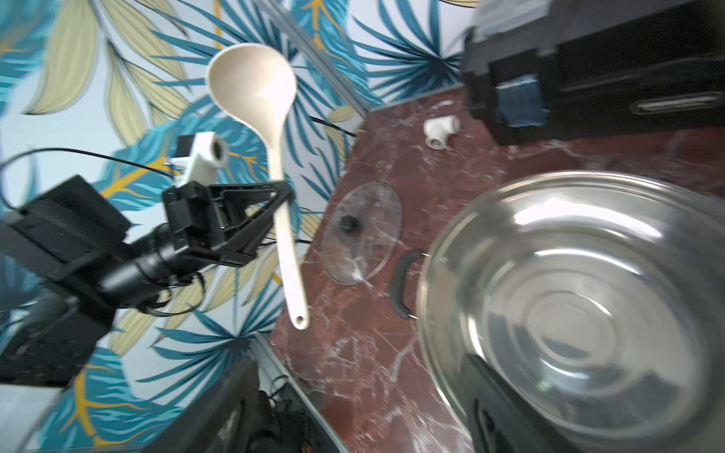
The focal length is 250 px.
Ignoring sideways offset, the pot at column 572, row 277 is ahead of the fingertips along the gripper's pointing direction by 190 mm.
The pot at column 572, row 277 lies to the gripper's right.
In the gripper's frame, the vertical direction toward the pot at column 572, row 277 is down.
